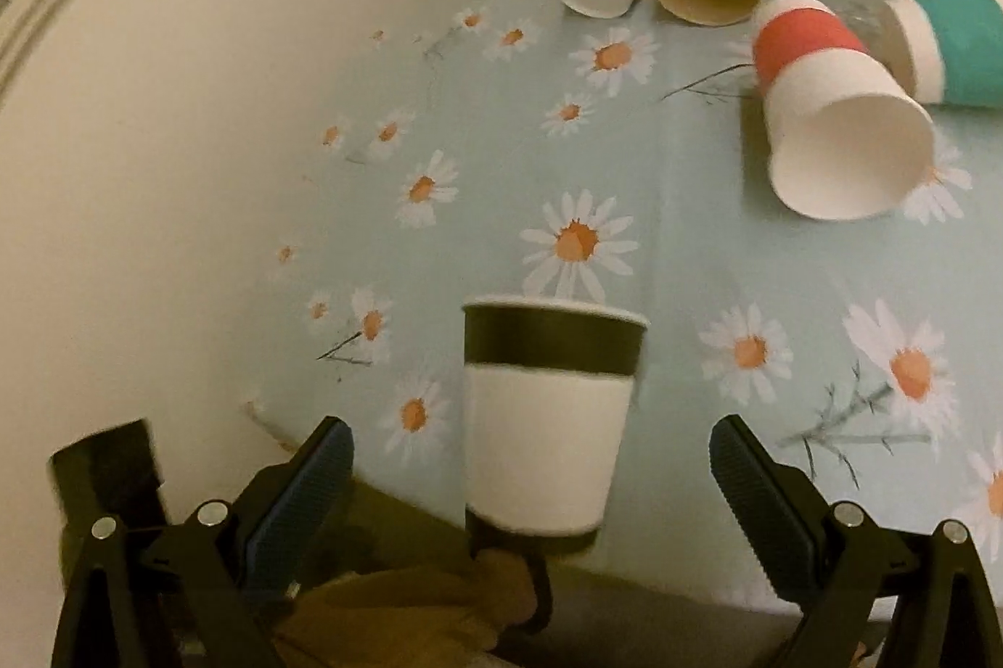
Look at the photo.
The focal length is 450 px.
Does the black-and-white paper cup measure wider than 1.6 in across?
Yep.

